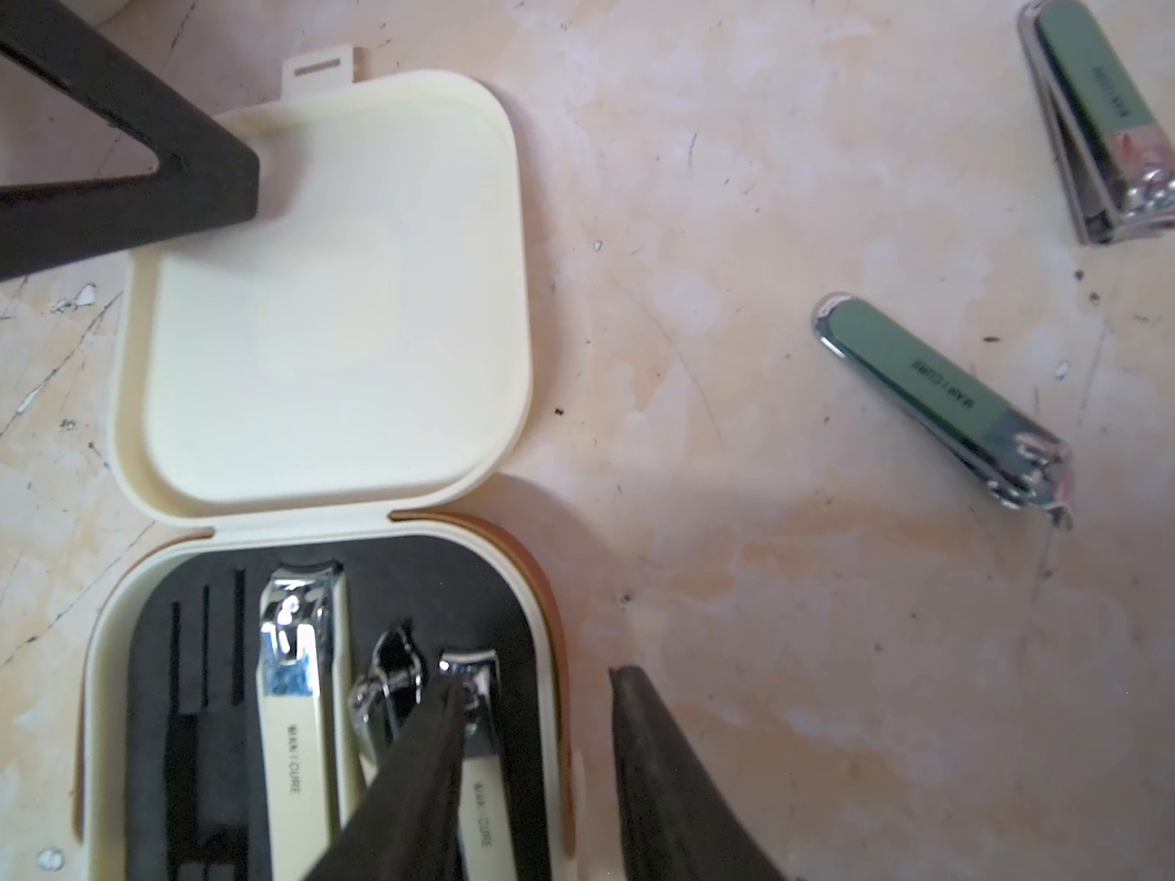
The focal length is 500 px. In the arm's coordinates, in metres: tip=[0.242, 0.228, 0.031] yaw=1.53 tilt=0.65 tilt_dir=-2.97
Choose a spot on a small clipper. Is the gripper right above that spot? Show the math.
Small clipper: pixel (485, 792)
Going straight down, the gripper lands at: (537, 702)
Offset right in the image ≈ -0.011 m
Offset up in the image ≈ -0.017 m
Image right, in the arm's axes = (cos(yaw), sin(yaw)) = (cos(1.53), sin(1.53)) = (0.041, 0.999)
Image up, in the arm's axes = (-sin(yaw), cos(yaw)) = (-0.999, 0.041)
Move = offset right · image right + offset up · image up = -0.011 · (0.041, 0.999) + (-0.017) · (-0.999, 0.041) = (0.017, -0.012) m
New position = tip + move = (0.242, 0.228) + (0.017, -0.012) = (0.259, 0.216) m
Distance to move = √(0.017² + (-0.012)²) = 0.021 m
Lined up (within 0.02 m)? 0.021 ≥ 0.02, so no
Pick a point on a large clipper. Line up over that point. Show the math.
Large clipper: pixel (299, 685)
Going straight down, the gripper lands at: (537, 702)
Offset right in the image ≈ -0.052 m
Offset up in the image ≈ 0.002 m
Image right, in the arm's axes = (cos(yaw), sin(yaw)) = (cos(1.53), sin(1.53)) = (0.041, 0.999)
Image up, in the arm's axes = (-sin(yaw), cos(yaw)) = (-0.999, 0.041)
Move = offset right · image right + offset up · image up = -0.052 · (0.041, 0.999) + 0.002 · (-0.999, 0.041) = (-0.004, -0.052) m
New position = tip + move = (0.242, 0.228) + (-0.004, -0.052) = (0.238, 0.176) m
Distance to move = √((-0.004)² + (-0.052)²) = 0.052 m
Lined up before the move (within 0.02 m)? 0.052 ≥ 0.02, so no
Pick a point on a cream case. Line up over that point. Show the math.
Cream case: pixel (100, 685)
Going straight down, the gripper lands at: (537, 702)
Offset right in the image ≈ -0.104 m
Offset up in the image ≈ -0.002 m
Image right, in the arm's axes = (cos(yaw), sin(yaw)) = (cos(1.53), sin(1.53)) = (0.041, 0.999)
Image up, in the arm's axes = (-sin(yaw), cos(yaw)) = (-0.999, 0.041)
Move = offset right · image right + offset up · image up = -0.104 · (0.041, 0.999) + (-0.002) · (-0.999, 0.041) = (-0.002, -0.104) m
New position = tip + move = (0.242, 0.228) + (-0.002, -0.104) = (0.240, 0.124) m
Distance to move = √((-0.002)² + (-0.104)²) = 0.104 m
Lined up before the move (within 0.02 m)? 0.104 ≥ 0.02, so no
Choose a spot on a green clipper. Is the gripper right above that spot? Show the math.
Green clipper: pixel (945, 396)
Going straight down, the gripper lands at: (537, 702)
Offset right in the image ≈ 0.087 m
Offset up in the image ≈ 0.061 m
Image right, in the arm's axes = (cos(yaw), sin(yaw)) = (cos(1.53), sin(1.53)) = (0.041, 0.999)
Image up, in the arm's axes = (-sin(yaw), cos(yaw)) = (-0.999, 0.041)
Move = offset right · image right + offset up · image up = 0.087 · (0.041, 0.999) + 0.061 · (-0.999, 0.041) = (-0.057, 0.089) m
New position = tip + move = (0.242, 0.228) + (-0.057, 0.089) = (0.185, 0.317) m
Distance to move = √((-0.057)² + 0.089²) = 0.106 m
Lined up (within 0.02 m)? 0.106 ≥ 0.02, so no
